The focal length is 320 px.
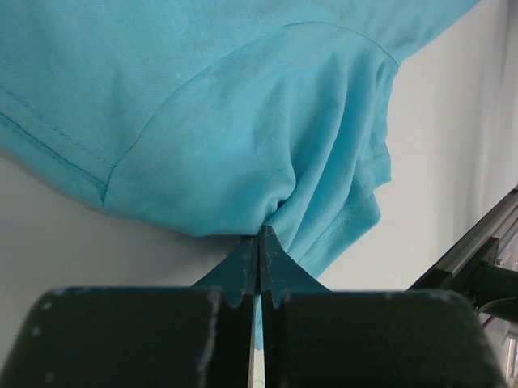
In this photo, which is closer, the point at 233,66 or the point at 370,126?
the point at 233,66

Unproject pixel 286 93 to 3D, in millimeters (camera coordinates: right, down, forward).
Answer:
(13, -45, 151)

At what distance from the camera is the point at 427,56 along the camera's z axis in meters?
0.25

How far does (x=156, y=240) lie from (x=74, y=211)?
0.03 metres

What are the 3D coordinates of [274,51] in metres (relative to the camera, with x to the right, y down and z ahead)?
(0.007, -0.062, 0.144)

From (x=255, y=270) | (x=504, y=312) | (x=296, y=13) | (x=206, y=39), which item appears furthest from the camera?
(x=504, y=312)

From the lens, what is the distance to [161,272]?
0.402 ft

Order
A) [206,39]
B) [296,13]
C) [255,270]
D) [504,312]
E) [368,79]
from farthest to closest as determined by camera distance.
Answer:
[504,312] → [368,79] → [296,13] → [206,39] → [255,270]

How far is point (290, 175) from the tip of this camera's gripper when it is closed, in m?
0.03

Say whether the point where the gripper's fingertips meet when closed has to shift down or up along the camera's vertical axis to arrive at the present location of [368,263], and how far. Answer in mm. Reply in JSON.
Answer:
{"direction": "down", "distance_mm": 36}

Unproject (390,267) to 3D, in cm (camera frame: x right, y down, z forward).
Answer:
(10.7, 6.3, 25.7)

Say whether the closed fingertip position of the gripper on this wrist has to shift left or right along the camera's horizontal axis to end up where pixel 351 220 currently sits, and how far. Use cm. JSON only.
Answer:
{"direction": "right", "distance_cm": 5.6}

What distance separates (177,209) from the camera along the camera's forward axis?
121 millimetres

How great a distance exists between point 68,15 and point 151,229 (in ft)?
0.23

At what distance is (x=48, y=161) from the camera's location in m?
0.09

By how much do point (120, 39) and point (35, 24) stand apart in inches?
0.89

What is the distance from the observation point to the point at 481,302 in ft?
1.25

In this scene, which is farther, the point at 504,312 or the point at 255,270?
the point at 504,312

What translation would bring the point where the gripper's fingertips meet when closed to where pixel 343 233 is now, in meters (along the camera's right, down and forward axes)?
(0.051, 0.008, 0.037)

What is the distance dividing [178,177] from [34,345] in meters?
0.09

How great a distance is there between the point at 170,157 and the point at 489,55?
40.8 cm

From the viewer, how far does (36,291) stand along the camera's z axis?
0.10 meters

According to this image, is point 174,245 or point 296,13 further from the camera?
point 296,13

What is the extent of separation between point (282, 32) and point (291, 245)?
0.332ft

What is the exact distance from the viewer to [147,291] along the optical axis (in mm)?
35

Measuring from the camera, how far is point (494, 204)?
46.1cm

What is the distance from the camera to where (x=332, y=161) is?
0.17m
